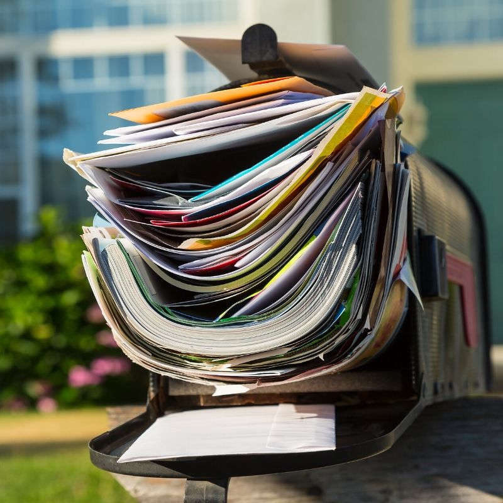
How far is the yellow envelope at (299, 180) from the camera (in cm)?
79.0
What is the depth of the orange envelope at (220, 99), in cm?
88.2
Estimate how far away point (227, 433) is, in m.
0.823
